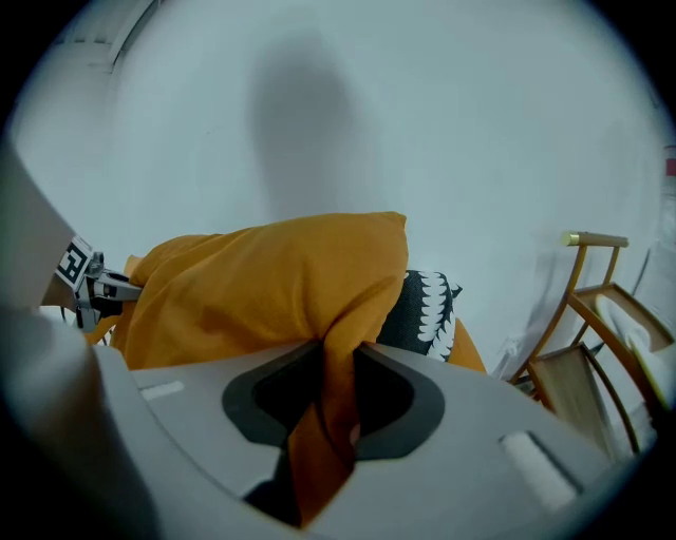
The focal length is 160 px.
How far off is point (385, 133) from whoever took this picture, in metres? ~0.213 m
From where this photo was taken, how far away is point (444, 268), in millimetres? ~283 mm
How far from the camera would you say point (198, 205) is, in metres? ~0.344 m
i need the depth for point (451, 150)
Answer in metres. ~0.198 m
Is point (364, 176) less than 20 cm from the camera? no
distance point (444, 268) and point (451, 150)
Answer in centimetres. ~21.5 cm
